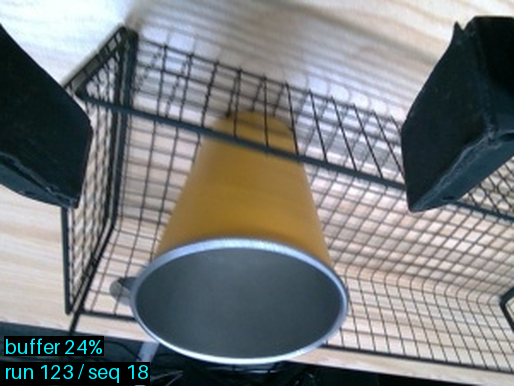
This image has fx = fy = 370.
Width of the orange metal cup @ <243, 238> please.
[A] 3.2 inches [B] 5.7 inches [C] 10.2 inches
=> A
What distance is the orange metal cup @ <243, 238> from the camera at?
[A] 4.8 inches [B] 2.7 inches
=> A
